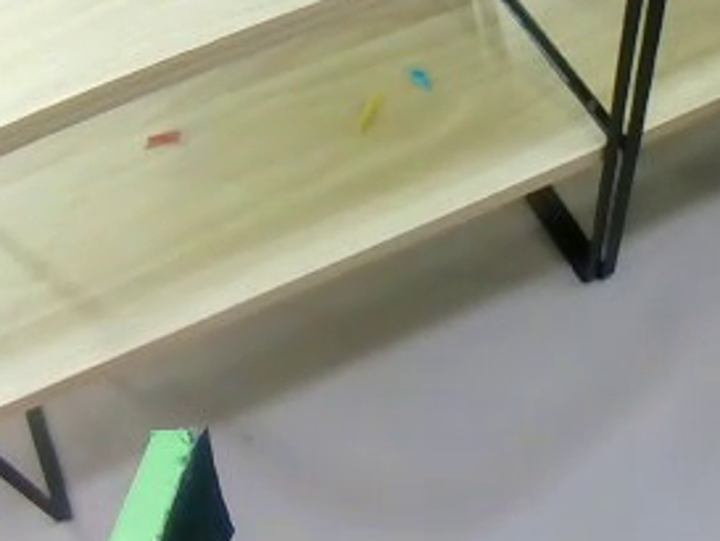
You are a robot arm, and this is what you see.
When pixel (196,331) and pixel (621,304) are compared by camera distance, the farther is pixel (621,304).
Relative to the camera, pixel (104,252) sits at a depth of 0.528m.
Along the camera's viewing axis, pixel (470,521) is 0.592m out.
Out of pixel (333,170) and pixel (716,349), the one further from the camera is pixel (716,349).
